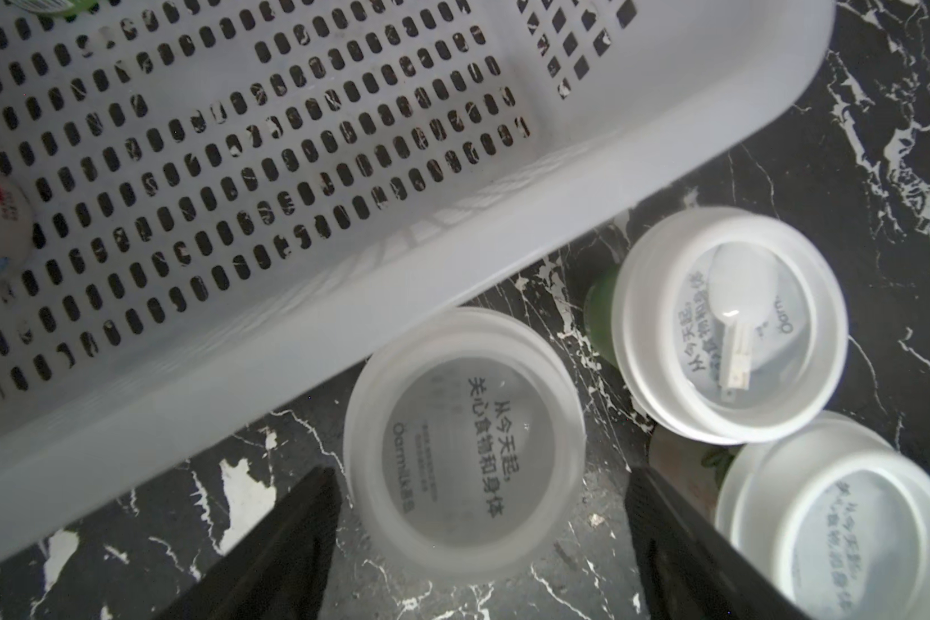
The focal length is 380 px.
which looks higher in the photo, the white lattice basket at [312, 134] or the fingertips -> The white lattice basket at [312, 134]
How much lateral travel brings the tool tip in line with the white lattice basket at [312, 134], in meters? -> Left by 0.079 m
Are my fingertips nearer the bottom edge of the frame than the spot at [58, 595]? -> No
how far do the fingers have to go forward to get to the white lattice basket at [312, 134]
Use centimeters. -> 11.7 cm
